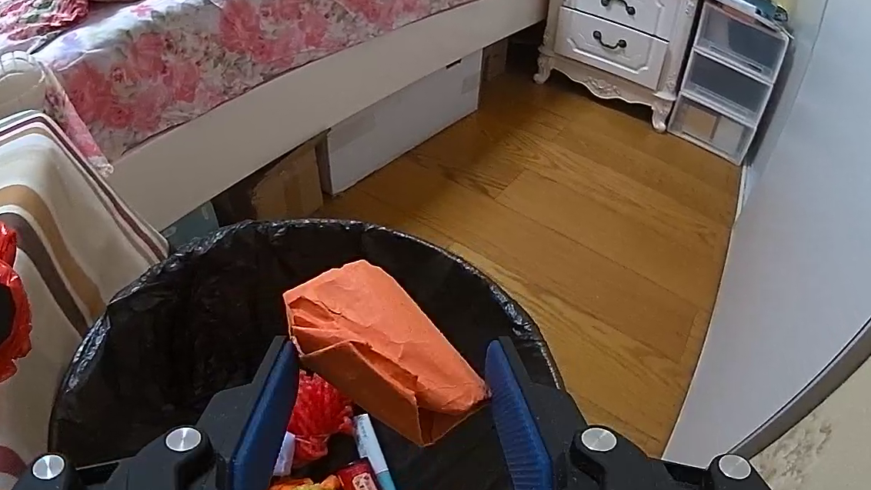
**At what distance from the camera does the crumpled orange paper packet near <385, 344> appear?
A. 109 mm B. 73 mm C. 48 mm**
A.

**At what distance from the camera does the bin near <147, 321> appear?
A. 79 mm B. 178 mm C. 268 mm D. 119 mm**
C.

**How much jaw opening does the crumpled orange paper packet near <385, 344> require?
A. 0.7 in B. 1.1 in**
B.

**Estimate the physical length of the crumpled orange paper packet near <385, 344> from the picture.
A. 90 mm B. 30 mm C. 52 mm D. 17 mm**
C.

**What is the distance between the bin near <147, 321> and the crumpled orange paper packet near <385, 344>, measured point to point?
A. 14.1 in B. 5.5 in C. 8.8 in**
C.

